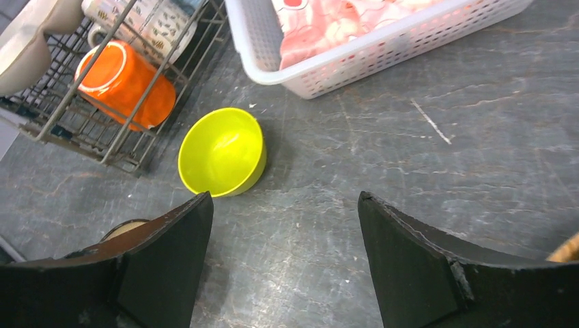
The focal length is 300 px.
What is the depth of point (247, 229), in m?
0.36
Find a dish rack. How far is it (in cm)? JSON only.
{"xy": [59, 112], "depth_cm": 28.7}
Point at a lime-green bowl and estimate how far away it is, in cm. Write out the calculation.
Position in the image: (222, 153)
Edge pixels: (221, 108), (221, 196)
Span in the image = 196 - 108 = 88 px
Physical span ≈ 10.9 cm
Distance from the camera = focal length · physical span / span in the image = 300 · 10.9 / 88 = 37.2 cm
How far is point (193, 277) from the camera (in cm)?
11.9
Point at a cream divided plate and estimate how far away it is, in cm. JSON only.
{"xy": [49, 16], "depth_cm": 35.8}
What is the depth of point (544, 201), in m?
0.27
